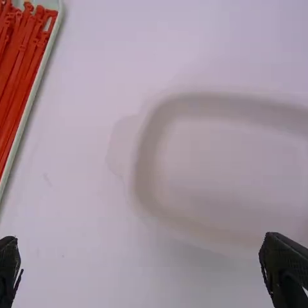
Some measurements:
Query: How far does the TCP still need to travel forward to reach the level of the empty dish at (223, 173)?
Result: 15.4 cm forward.
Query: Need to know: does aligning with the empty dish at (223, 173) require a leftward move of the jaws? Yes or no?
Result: No.
